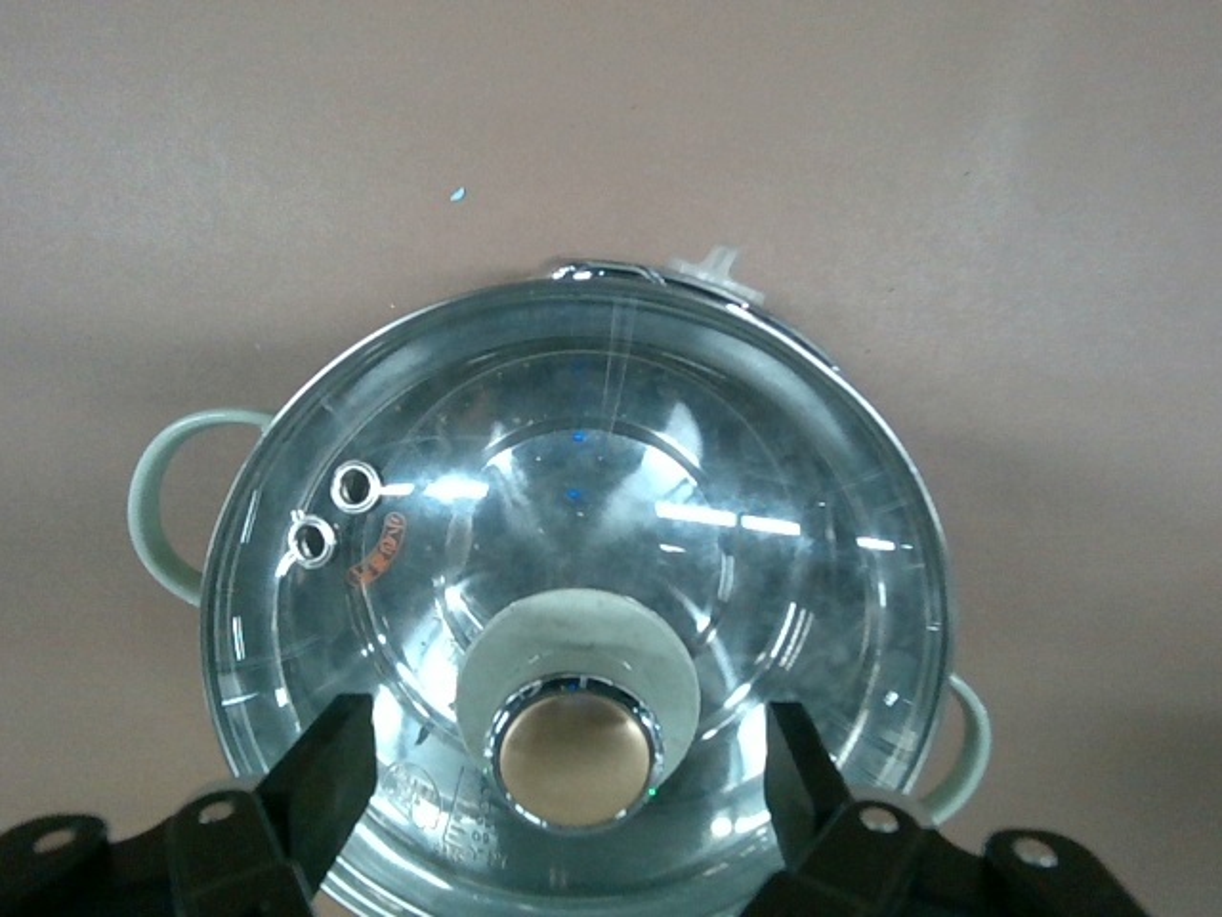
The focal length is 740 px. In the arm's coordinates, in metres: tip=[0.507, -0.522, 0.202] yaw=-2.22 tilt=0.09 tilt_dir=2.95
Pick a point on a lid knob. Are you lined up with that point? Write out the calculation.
Lid knob: at (568, 749)
Where the gripper would land: (571, 716)
Gap right in the picture ≈ -0.001 m
Gap up in the picture ≈ -0.008 m
Picture right, in the arm's axes = (cos(yaw), sin(yaw)) = (cos(-2.22), sin(-2.22)) = (-0.605, -0.797)
Picture up, in the arm's axes = (-sin(yaw), cos(yaw)) = (0.797, -0.605)
Move = gap right × picture right + gap up × picture up = -0.001 × (-0.605, -0.797) + (-0.008) × (0.797, -0.605) = (-0.006, 0.006) m
New position = tip + move = (0.507, -0.522) + (-0.006, 0.006) = (0.501, -0.516) m
Length of the move = √((-0.006)² + 0.006²) = 0.008 m
Lined up (within 0.02 m)? 0.008 < 0.02, so yes
